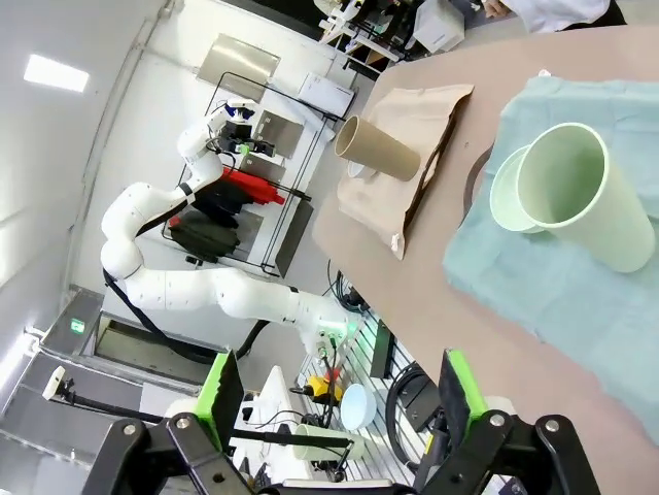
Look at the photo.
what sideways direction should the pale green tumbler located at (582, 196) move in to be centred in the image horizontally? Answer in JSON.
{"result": "left"}

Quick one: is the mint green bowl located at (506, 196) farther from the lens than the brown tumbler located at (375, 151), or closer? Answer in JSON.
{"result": "closer"}

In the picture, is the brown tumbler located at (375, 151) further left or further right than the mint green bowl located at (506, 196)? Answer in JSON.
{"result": "left"}

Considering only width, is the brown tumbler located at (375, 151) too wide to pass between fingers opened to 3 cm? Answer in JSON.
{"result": true}

